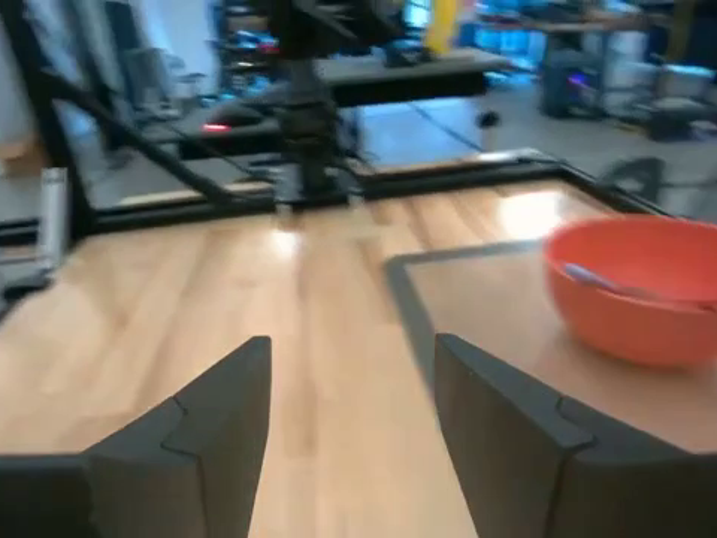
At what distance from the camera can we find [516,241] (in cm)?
56.6

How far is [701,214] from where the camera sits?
6.089 feet

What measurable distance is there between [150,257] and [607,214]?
1.882 feet

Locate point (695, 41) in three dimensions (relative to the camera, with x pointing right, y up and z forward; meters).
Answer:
(2.482, 1.689, 3.846)

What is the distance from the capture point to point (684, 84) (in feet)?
13.043

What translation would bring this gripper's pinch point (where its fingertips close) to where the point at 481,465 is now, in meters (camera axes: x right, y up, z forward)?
(0.021, -0.014, -0.025)

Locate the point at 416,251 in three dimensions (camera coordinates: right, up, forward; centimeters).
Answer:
(6.4, 1.9, 56.2)

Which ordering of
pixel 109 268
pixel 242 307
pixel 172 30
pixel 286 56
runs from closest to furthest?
1. pixel 286 56
2. pixel 242 307
3. pixel 109 268
4. pixel 172 30

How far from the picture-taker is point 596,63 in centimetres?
446.1

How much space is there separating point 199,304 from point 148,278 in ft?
0.355

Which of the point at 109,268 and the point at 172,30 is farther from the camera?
the point at 172,30

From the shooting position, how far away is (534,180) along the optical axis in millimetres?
751

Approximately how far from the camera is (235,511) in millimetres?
71

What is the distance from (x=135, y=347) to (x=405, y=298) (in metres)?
0.256

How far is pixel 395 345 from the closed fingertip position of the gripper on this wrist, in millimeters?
300

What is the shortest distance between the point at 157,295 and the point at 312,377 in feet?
0.779

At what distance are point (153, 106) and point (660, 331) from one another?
17.252 ft

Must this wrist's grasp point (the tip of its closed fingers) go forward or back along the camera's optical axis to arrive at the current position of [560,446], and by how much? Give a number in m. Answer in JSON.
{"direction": "back", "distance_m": 0.046}

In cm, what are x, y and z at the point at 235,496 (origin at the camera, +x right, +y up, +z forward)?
(-1.8, -3.4, 7.0)

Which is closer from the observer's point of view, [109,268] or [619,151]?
[109,268]

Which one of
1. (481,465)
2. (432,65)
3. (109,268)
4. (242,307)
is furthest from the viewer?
(432,65)

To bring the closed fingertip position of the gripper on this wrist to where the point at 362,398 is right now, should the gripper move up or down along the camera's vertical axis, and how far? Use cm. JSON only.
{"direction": "down", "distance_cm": 7.4}

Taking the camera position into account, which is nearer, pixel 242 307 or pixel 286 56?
pixel 286 56

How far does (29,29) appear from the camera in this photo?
57.5 centimetres

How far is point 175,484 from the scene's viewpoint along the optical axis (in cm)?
4.6

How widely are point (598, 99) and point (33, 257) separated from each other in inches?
191.39

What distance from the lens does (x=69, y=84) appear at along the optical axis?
613 millimetres
